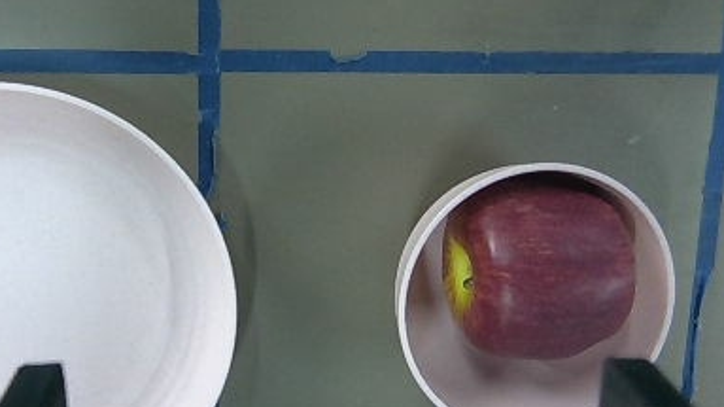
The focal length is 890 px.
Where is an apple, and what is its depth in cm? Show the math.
Pixel: (539, 250)
Opposite edges: (443, 266), (634, 266)
Span in the image = 634 - 443 = 191 px
Actual span ≈ 7.9 cm
Distance = focal length * actual span / span in the image = 890 * 7.9 / 191 = 36.8 cm
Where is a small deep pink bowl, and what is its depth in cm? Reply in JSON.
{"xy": [505, 398], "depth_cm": 40.5}
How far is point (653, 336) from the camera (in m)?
0.39
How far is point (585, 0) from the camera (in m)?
0.41
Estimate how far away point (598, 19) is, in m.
0.42
